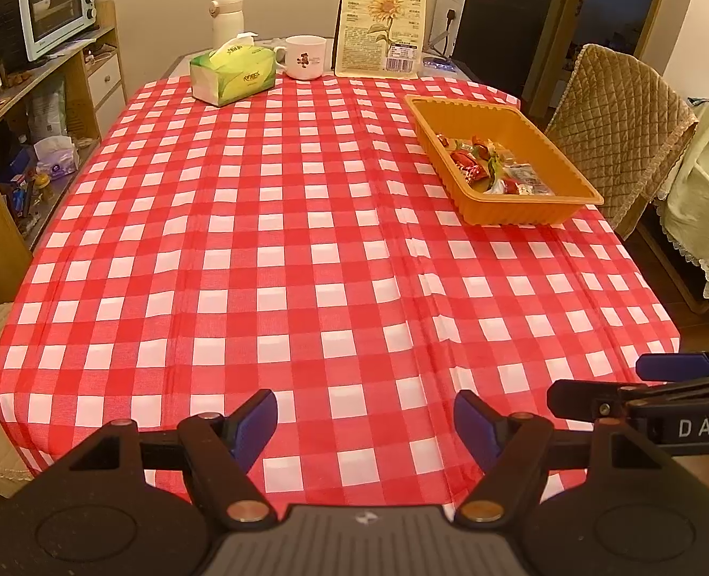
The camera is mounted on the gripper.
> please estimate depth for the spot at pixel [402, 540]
Looks like 52 mm.
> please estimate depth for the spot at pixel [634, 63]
Looks like 752 mm.
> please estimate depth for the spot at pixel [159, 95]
Looks like 676 mm.
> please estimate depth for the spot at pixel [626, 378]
Looks like 350 mm.
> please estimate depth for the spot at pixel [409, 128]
Looks like 636 mm.
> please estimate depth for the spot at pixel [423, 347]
Looks like 351 mm.
